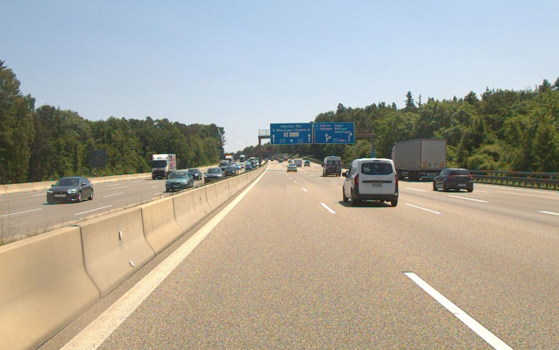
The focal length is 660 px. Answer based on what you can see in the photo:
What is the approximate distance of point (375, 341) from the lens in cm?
588

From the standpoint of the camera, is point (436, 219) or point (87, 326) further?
point (436, 219)

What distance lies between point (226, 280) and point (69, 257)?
2.44m

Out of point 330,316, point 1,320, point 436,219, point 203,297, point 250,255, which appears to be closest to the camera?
point 1,320

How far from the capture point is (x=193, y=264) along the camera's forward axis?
1037 cm

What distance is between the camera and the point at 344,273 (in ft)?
31.4

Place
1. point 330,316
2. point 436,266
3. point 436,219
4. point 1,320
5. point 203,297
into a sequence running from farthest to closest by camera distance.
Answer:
point 436,219 → point 436,266 → point 203,297 → point 330,316 → point 1,320

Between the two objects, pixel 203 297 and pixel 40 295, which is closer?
pixel 40 295

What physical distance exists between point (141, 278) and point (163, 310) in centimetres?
204

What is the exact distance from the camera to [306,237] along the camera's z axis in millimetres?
14342

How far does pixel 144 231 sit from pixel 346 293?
4.27 metres

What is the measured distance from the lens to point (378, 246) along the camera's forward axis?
12808 millimetres

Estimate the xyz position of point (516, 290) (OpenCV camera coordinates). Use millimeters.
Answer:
(2940, 1369, 8149)

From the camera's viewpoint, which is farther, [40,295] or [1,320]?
[40,295]

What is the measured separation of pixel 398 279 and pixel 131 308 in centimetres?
373

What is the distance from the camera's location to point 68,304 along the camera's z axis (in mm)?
6500

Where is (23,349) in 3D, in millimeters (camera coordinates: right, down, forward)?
(-2002, 1303, 5214)

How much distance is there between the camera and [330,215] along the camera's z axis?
20378 millimetres

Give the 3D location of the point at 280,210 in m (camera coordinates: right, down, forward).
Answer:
(0.02, 1.16, 22.62)

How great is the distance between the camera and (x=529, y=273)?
947cm

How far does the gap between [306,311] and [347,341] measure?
1266mm

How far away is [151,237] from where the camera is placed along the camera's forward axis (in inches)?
449

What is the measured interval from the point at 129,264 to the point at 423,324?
4483mm
